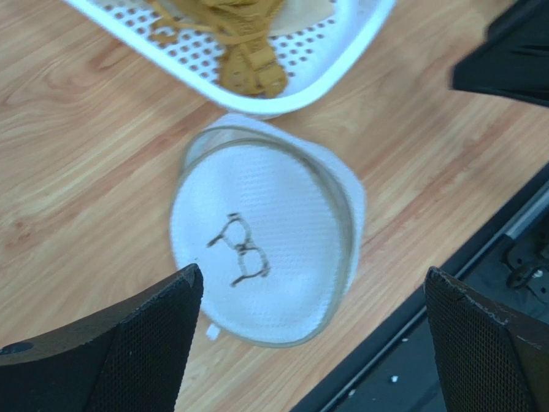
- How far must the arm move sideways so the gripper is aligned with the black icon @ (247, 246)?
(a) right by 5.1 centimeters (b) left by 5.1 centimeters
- b
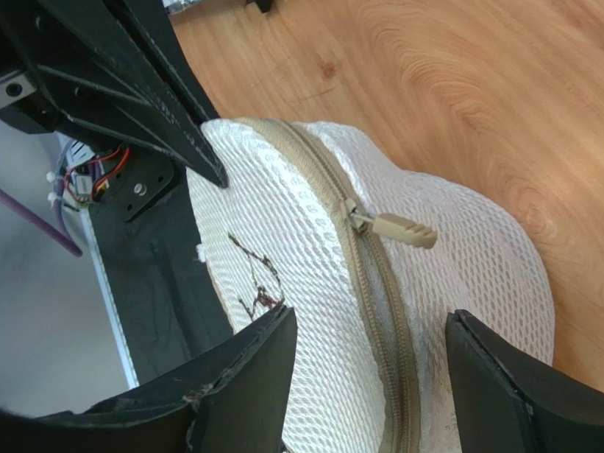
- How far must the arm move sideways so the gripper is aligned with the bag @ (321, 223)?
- Left by 1.3 centimeters.
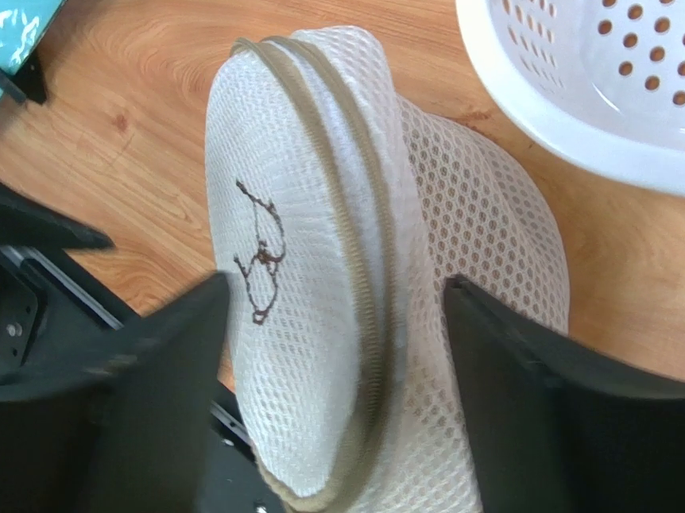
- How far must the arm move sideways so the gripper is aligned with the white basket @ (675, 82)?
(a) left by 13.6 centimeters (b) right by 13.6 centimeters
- b
